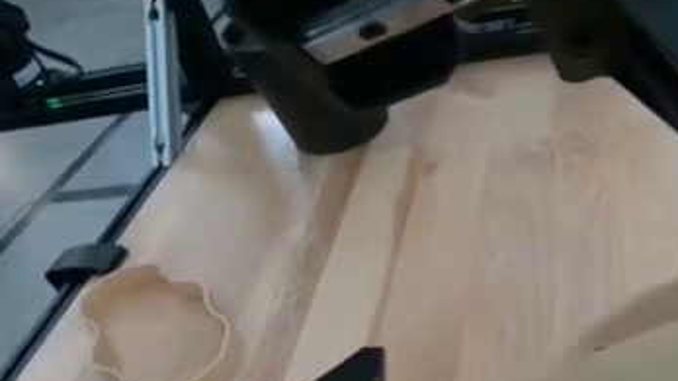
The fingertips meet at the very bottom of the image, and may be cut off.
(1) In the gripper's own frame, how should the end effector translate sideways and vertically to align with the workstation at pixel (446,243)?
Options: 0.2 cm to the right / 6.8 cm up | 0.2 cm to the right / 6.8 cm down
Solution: 0.2 cm to the right / 6.8 cm down
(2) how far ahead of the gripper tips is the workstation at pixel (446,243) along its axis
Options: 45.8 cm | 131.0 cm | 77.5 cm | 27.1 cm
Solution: 27.1 cm
